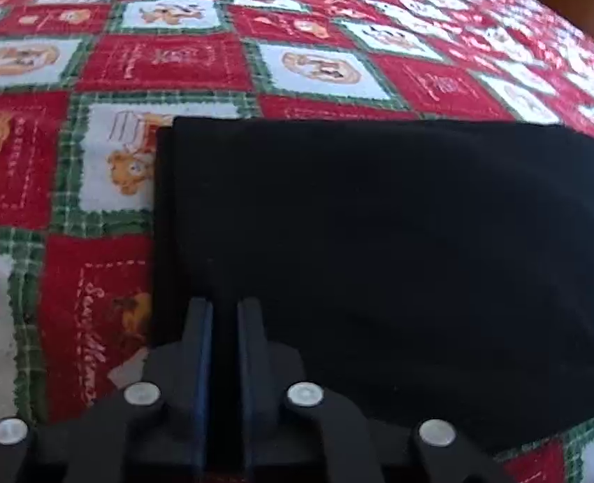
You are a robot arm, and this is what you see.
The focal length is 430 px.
- Can you tell me whether the spot at 439,222 or the spot at 349,58 is closer to the camera?
- The spot at 439,222
- At what distance from the camera does the spot at 3,353 appear?
- 0.111 metres
- Say the depth of the spot at 286,102.
- 0.218 metres
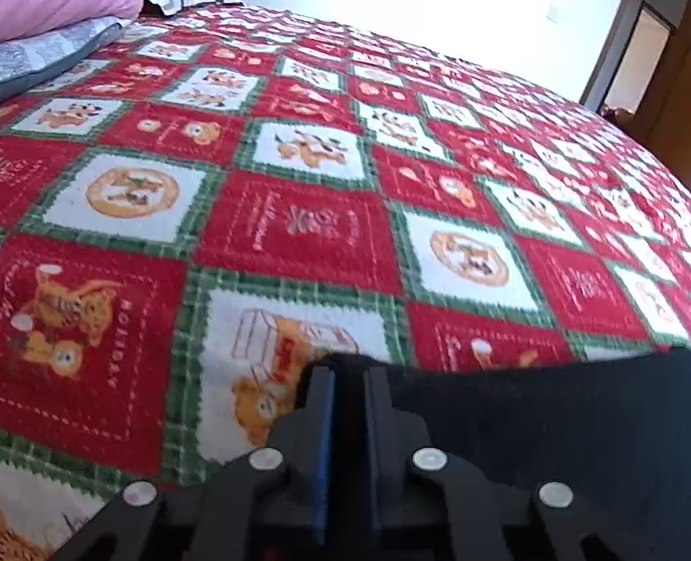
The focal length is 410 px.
- Can you tell me whether the spot at 192,92 or the spot at 643,460 is closer to the camera?
- The spot at 643,460
- At what distance from the camera does the spot at 49,255 appear?
- 0.147 metres
- Say the depth of the spot at 345,13.
- 1.903 metres
